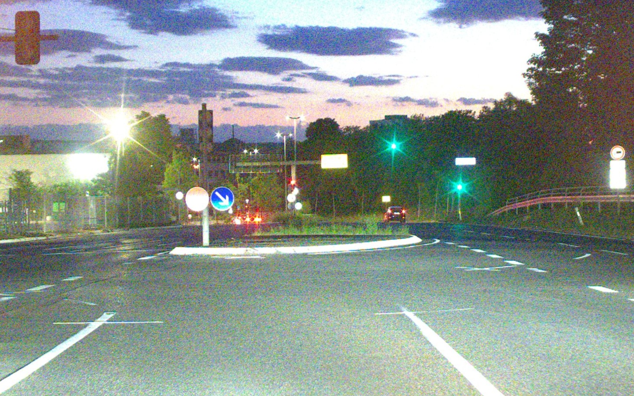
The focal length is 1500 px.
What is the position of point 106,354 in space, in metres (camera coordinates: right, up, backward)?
(-1.95, -1.44, -13.86)

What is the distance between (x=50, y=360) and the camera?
1323 cm

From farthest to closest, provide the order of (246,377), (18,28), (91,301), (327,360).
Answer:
(18,28) > (91,301) > (327,360) > (246,377)

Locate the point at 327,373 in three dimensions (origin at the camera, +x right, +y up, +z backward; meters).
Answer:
(0.09, -1.45, -12.50)

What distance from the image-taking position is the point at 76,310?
62.8ft

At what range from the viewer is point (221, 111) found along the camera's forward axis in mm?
38179

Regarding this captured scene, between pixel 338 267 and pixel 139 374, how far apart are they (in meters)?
17.6

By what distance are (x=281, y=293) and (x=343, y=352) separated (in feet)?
28.9

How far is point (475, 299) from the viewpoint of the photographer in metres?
21.5

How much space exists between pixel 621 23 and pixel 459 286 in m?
53.5

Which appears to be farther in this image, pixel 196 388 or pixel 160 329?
pixel 160 329

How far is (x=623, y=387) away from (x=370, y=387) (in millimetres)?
2056

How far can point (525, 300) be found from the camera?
21424 millimetres

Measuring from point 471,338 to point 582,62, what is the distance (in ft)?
216

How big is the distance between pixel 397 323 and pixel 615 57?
6070 centimetres

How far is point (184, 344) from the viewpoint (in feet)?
49.1

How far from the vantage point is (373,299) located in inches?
842

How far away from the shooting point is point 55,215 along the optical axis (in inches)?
3019

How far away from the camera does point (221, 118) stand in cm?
3812

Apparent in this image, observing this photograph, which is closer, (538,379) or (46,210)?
(538,379)

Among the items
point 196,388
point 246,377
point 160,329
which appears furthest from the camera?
point 160,329

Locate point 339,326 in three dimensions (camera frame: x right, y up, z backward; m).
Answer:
(0.26, -1.45, -17.05)

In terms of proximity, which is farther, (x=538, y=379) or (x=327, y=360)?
(x=327, y=360)
